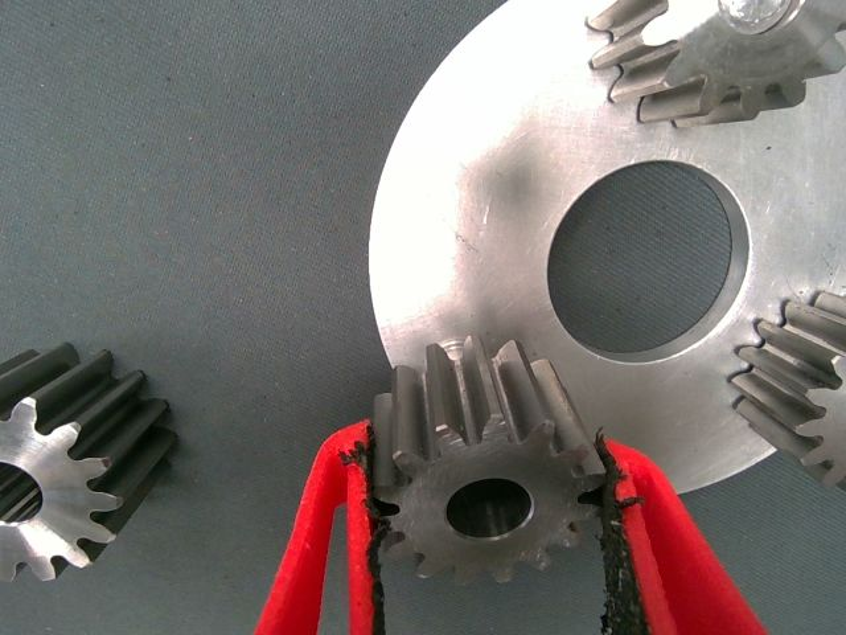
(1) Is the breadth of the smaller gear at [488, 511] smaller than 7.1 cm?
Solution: Yes.
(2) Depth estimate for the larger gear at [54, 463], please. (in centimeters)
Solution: 11.3 cm from the camera.
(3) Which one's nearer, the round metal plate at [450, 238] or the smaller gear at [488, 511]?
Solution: The smaller gear, by the look of it.
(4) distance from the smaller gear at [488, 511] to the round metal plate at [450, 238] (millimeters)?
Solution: Just about 64 mm.
